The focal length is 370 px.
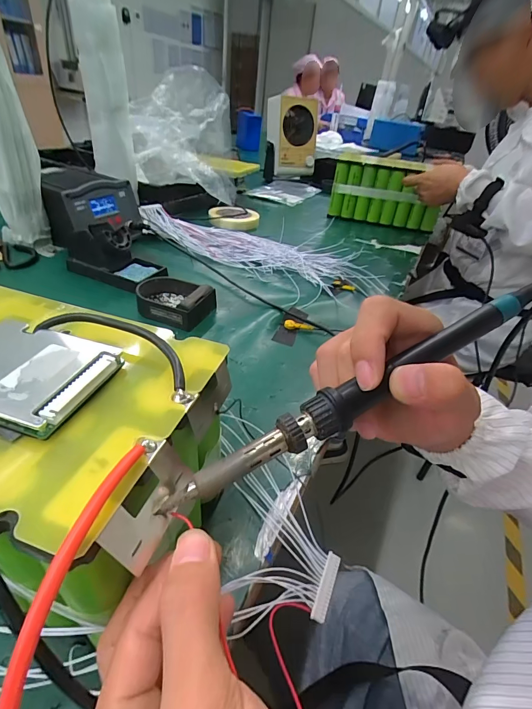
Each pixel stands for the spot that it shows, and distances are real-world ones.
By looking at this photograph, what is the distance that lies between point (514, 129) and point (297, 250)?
0.620m

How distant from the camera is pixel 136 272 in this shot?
58.3 centimetres

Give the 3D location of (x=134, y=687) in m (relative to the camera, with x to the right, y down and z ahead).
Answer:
(-0.047, 0.120, 0.131)

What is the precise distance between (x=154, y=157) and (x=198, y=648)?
0.835m

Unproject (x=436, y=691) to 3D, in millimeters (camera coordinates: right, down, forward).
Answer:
(150, 298, 323)

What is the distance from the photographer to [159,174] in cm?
78.9

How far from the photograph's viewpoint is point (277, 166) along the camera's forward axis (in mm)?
1218

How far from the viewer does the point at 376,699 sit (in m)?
0.336

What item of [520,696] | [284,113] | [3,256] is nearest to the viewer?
[520,696]

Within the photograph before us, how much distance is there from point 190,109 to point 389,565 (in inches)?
49.22

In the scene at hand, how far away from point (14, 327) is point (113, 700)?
18.5 cm

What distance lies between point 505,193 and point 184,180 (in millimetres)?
650

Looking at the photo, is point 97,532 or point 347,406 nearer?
point 97,532

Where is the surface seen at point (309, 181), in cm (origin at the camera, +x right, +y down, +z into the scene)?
(15.5, -61.4, 129.9)

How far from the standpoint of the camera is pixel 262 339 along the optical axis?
0.484 metres

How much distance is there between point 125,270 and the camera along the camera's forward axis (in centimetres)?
57.8

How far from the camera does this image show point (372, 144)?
2.403 m

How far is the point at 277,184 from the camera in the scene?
1217 mm

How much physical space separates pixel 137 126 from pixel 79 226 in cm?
33.8

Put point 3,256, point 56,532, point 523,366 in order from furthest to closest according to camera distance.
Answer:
point 523,366, point 3,256, point 56,532

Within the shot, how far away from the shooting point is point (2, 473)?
151mm

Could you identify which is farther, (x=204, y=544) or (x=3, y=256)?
(x=3, y=256)

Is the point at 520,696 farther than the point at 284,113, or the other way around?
the point at 284,113
